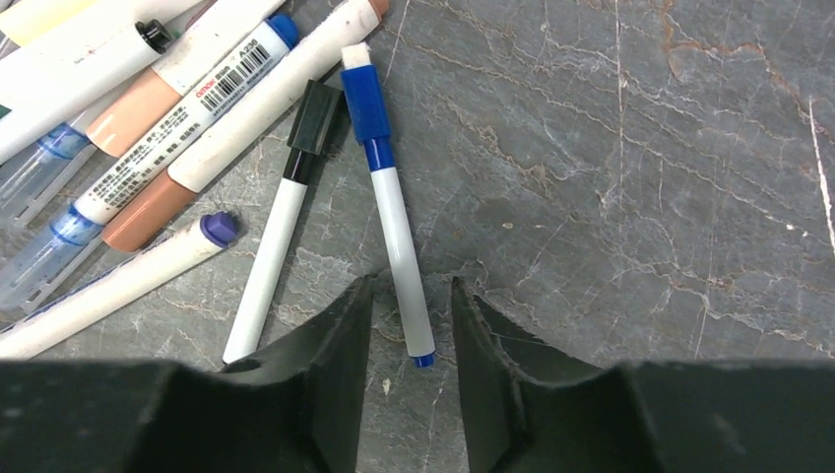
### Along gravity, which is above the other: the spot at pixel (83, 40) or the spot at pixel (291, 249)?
spot at pixel (83, 40)

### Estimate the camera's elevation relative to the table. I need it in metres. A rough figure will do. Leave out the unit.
0.15

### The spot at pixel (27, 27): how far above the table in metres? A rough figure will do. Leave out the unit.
0.02

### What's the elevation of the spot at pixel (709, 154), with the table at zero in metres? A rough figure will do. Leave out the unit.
0.00

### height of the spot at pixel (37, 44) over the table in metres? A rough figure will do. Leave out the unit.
0.02

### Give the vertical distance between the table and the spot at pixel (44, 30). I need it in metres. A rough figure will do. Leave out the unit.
0.02

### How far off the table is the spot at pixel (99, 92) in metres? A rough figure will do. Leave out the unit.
0.02

